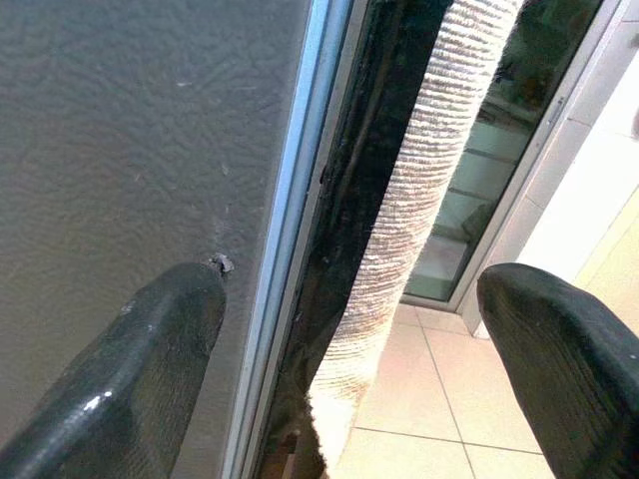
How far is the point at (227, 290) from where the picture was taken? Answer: approximately 117mm
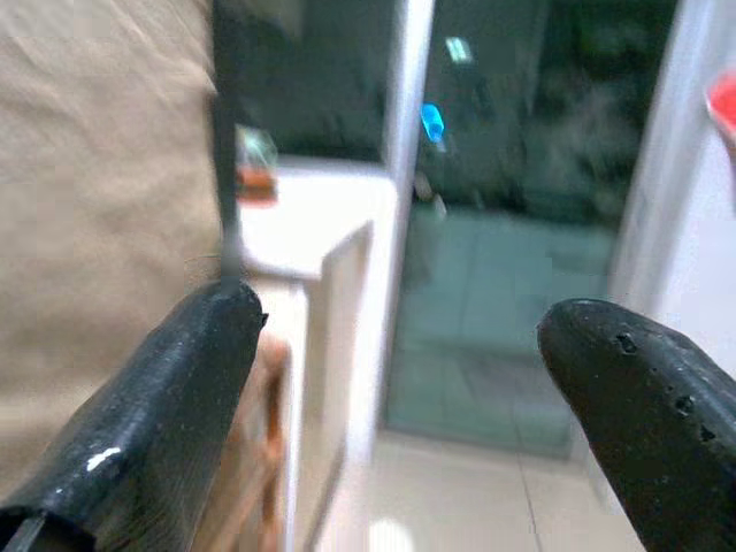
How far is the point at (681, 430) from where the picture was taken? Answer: approximately 64mm
